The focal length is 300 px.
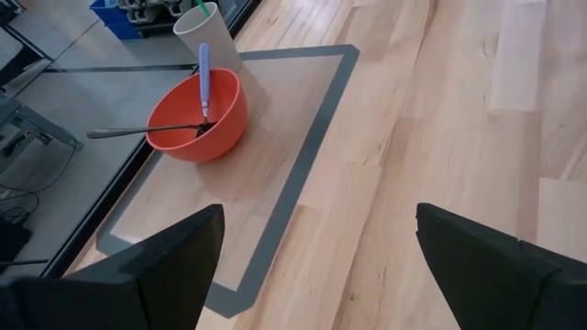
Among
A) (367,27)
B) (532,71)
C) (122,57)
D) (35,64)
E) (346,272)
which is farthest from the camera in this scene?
(35,64)

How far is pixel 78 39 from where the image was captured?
11.940 feet

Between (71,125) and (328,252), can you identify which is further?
(71,125)

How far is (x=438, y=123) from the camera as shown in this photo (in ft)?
1.109

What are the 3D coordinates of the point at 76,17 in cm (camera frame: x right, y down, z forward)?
(-279.5, -191.2, 374.5)

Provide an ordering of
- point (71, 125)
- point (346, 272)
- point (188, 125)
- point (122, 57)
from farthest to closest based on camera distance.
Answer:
point (122, 57) → point (71, 125) → point (188, 125) → point (346, 272)

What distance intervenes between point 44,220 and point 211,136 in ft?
7.092

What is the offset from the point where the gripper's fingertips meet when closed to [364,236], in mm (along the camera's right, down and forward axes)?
(58, 50, 186)

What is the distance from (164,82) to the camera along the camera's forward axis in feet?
7.959

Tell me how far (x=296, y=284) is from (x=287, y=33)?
462mm

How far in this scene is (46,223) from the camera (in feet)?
6.094

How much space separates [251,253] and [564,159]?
12.53 inches

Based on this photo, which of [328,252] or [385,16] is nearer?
[328,252]

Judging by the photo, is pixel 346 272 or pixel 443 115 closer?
pixel 346 272

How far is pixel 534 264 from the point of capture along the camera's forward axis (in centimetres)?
6.3

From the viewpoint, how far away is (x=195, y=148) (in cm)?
37.2

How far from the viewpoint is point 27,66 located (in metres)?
3.502

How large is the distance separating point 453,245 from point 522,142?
0.279m

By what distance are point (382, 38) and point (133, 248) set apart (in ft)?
1.574

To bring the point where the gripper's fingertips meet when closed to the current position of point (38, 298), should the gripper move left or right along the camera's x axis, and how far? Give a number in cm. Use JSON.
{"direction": "left", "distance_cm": 4.3}

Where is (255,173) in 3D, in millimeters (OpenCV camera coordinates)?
(-53, 8, 391)

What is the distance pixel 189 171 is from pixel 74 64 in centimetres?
386.8

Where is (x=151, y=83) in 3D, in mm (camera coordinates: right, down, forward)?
(-1211, -706, 2481)

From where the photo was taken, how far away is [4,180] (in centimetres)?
230.6

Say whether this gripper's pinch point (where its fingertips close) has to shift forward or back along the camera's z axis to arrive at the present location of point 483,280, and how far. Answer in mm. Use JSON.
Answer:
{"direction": "back", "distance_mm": 36}

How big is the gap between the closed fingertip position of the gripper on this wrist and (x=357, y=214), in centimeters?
21.1

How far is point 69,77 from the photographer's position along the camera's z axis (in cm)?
314.9
